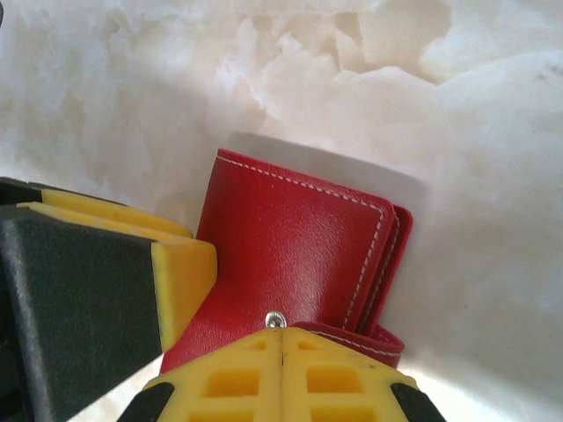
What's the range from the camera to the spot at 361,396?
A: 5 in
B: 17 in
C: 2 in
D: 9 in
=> C
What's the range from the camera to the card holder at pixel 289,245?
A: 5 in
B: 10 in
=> A
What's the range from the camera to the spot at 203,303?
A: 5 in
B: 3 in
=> A
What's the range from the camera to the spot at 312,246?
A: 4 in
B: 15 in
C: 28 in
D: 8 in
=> A
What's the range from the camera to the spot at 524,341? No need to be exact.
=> 4 in.
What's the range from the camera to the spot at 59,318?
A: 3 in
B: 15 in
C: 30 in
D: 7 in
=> A
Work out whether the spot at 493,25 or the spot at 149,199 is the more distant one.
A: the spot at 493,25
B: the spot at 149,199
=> B
